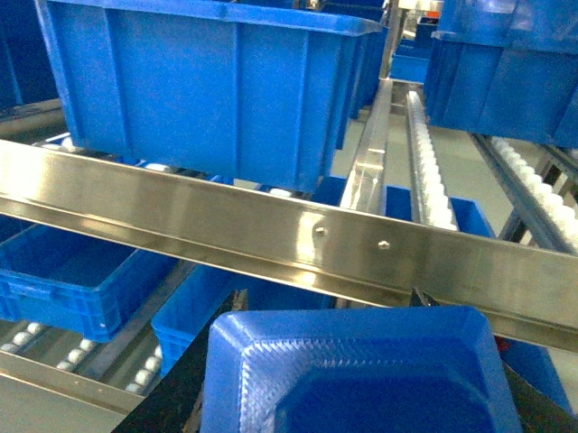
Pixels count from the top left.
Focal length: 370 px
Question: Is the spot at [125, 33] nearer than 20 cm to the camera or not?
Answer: no

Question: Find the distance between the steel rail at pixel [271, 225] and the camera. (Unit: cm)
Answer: 34.5 cm

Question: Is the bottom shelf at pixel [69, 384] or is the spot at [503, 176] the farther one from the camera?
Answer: the bottom shelf at pixel [69, 384]

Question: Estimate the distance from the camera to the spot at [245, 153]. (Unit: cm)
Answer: 38.4 cm

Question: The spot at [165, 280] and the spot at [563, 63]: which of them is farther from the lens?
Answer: the spot at [165, 280]

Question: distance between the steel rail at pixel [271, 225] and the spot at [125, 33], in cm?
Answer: 23.5 cm

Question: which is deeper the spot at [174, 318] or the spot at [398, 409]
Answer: the spot at [174, 318]

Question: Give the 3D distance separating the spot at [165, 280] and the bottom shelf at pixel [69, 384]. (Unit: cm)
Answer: 34.2 cm

